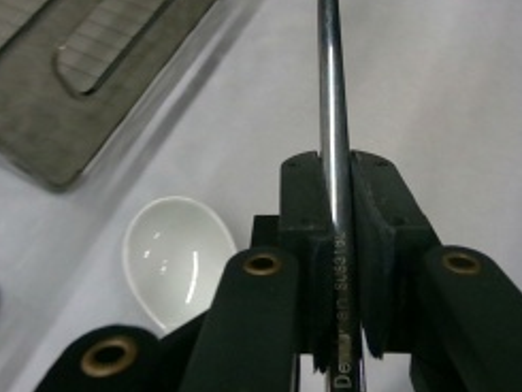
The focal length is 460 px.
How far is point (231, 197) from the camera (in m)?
0.20
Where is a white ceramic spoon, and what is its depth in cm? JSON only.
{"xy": [173, 258], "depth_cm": 19.2}
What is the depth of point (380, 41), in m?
0.24
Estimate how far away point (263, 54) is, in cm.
24.2
